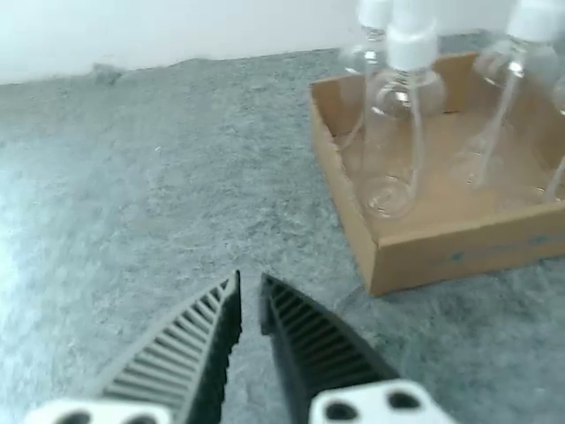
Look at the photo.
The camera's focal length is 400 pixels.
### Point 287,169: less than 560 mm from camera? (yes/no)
Yes.

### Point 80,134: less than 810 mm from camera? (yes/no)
Yes.

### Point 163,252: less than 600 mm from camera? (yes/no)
Yes.

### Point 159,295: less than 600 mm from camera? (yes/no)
Yes.

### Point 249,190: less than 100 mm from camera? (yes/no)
No.

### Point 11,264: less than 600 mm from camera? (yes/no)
Yes.

